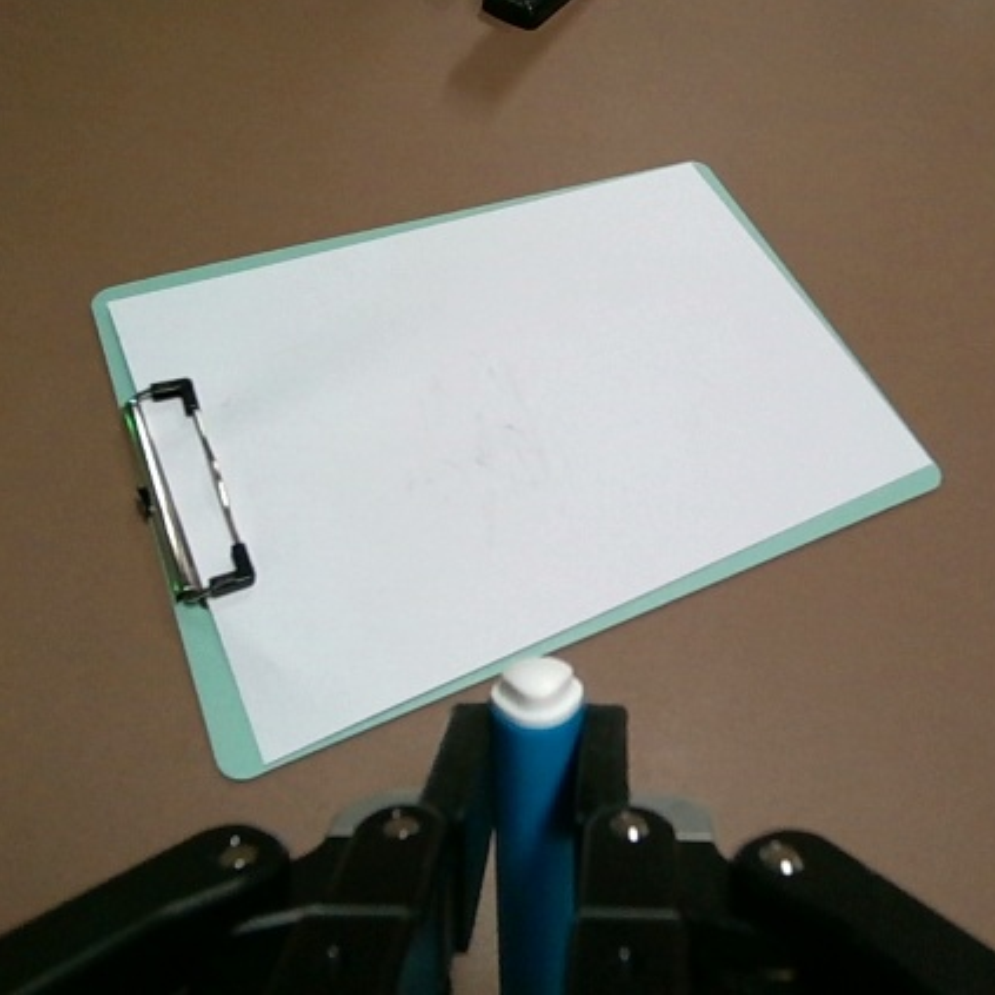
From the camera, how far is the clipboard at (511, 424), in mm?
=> 379 millimeters.
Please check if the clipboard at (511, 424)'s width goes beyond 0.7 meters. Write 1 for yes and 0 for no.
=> 0
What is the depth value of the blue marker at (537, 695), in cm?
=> 14.1 centimeters.
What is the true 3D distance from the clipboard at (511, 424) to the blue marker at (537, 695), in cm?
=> 24.3 centimeters.
